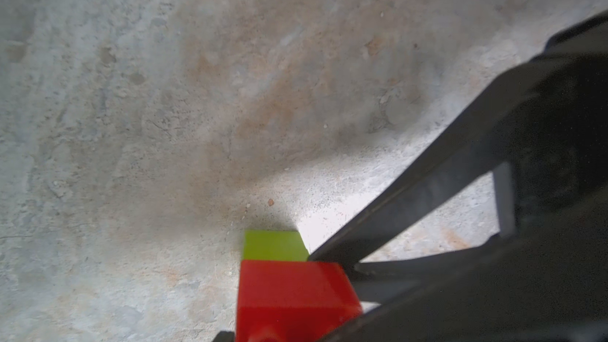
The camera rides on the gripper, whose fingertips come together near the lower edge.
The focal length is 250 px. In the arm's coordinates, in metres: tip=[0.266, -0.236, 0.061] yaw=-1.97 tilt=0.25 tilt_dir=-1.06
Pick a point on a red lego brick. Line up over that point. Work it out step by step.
Red lego brick: pixel (297, 298)
Going straight down, the gripper lands at: (269, 271)
Error right in the picture ~ 0.000 m
Error up in the picture ~ 0.033 m (as if seen from straight overhead; perspective puts the point's pixel below the landing spot)
Picture right, in the arm's axes = (cos(yaw), sin(yaw)) = (cos(-1.97), sin(-1.97)) = (-0.389, -0.921)
Picture up, in the arm's axes = (-sin(yaw), cos(yaw)) = (0.921, -0.389)
Move = error right * picture right + error up * picture up = 0.000 * (-0.389, -0.921) + 0.033 * (0.921, -0.389) = (0.030, -0.013) m
Goal = tip + move = (0.266, -0.236) + (0.030, -0.013) = (0.296, -0.249) m
Length of the move = sqrt(0.030**2 + (-0.013)**2) = 0.033 m
Lined up before moving (within 0.02 m)? 0.033 >= 0.02, so no
